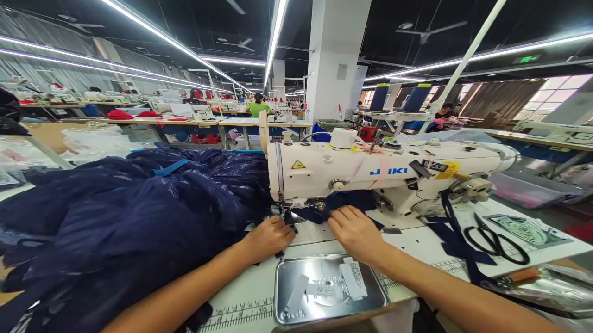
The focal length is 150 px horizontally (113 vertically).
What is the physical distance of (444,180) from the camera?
11.22 inches

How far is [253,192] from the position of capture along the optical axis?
0.351m

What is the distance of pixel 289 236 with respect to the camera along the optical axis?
27.4 centimetres

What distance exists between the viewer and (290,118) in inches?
74.11

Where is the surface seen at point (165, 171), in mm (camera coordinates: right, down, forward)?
(-295, 15, 314)

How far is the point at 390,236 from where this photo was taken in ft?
1.076

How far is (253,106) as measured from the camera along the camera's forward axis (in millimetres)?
2628

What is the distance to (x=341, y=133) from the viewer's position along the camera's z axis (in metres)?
0.244

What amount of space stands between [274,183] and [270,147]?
0.231 ft

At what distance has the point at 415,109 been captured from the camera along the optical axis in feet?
1.754

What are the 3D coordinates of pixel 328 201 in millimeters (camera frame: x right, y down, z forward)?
(66, 125, 400)

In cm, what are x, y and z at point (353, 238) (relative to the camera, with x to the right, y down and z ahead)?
(7.5, 14.4, 22.2)

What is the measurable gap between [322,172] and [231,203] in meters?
0.174

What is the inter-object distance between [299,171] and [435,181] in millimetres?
269

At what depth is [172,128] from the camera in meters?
1.873

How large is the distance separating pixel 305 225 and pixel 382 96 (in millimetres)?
574
